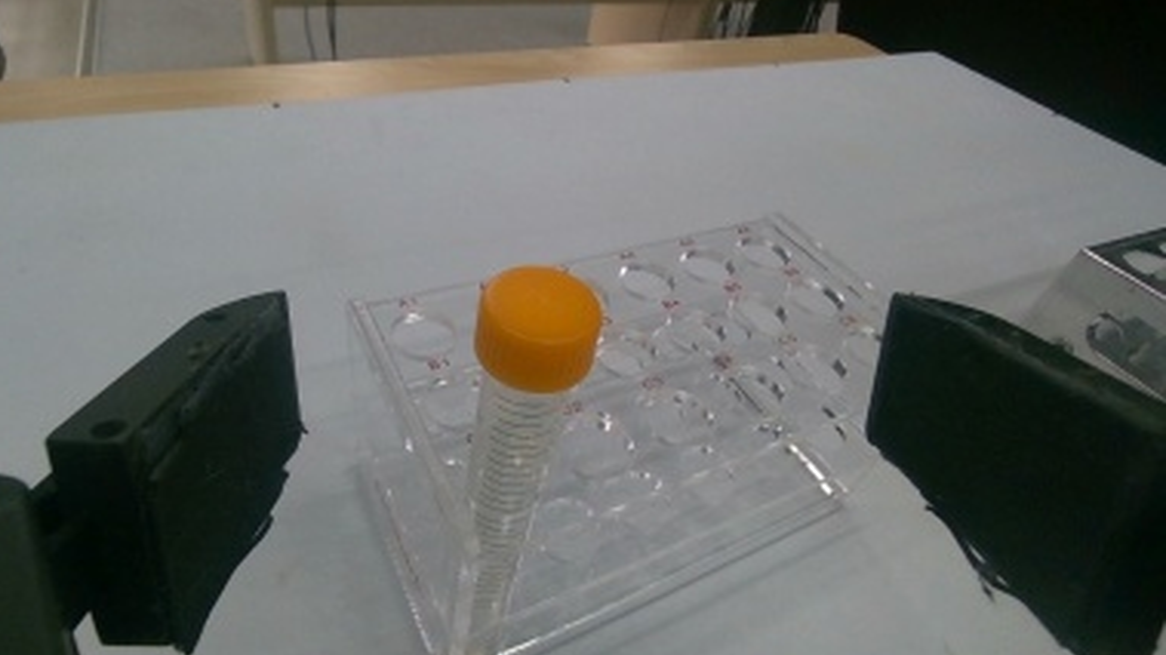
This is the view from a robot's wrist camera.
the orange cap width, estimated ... 20 millimetres
